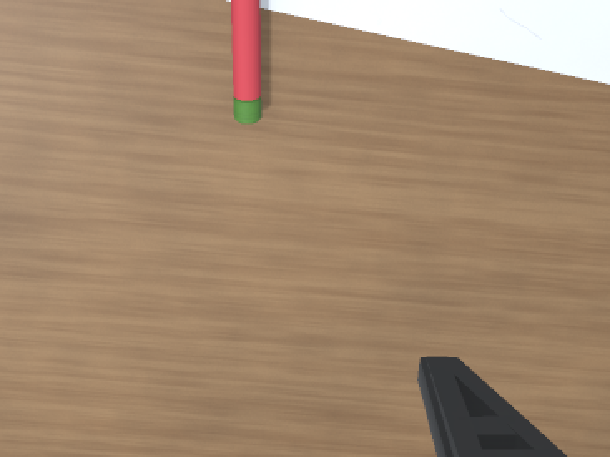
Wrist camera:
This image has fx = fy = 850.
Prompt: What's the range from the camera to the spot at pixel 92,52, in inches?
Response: Approx. 12.3 in.

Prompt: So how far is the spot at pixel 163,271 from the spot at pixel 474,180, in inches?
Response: Approx. 5.5 in.

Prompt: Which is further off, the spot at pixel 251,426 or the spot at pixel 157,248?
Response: The spot at pixel 251,426.

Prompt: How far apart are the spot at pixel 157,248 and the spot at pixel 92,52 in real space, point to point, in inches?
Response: Approx. 3.6 in.

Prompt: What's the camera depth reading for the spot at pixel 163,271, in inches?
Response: Approx. 14.6 in.

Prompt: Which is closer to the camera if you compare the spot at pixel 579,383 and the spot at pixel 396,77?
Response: The spot at pixel 396,77.

